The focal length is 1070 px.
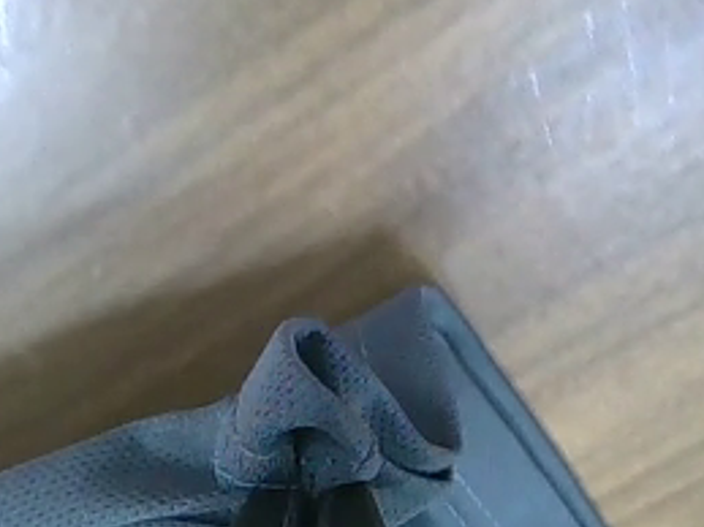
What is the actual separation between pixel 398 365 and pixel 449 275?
22 mm

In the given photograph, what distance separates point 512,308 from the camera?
0.197 metres

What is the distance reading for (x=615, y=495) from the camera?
8.42 inches

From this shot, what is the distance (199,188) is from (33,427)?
0.060 metres

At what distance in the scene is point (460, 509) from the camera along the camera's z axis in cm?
19.4

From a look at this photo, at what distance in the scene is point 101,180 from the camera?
187 millimetres

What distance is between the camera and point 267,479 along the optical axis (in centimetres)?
13.8

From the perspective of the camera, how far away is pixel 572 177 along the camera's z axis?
0.187 metres

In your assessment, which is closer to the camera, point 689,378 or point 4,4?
point 4,4

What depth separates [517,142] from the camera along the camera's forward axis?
0.607ft

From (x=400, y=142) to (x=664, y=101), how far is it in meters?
0.045

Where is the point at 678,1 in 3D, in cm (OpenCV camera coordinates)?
(5.3, -4.2, 17.6)

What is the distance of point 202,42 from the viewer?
0.178 m

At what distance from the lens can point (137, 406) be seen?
20.5 centimetres

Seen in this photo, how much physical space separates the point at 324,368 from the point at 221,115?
5.5 centimetres

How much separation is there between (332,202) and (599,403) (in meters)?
0.066

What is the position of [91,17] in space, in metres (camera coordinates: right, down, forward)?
(-0.042, -0.040, 0.176)

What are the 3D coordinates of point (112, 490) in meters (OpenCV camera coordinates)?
(-0.039, 0.037, 0.172)

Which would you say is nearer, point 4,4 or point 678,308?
point 4,4

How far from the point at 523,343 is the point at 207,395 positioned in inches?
2.39
